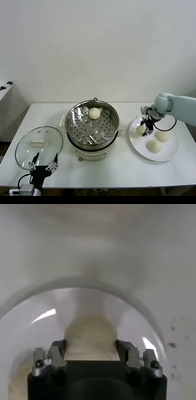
1. Camera-to-point (x=187, y=357) range (inches)?
~13.3 inches
2. How far does the camera sit from point (x=55, y=216) (inches)?
~12.0 inches
3. What's the distance from my viewpoint to point (x=140, y=234) (inches)?
~13.2 inches
4. depth of point (x=37, y=323)
I need it in inches.
~10.7 inches
5. What distance separates point (x=167, y=268) from the camera (inches)?
~13.5 inches
6. Could you estimate how far point (x=19, y=358) is from the camera (inches)?
~10.5 inches
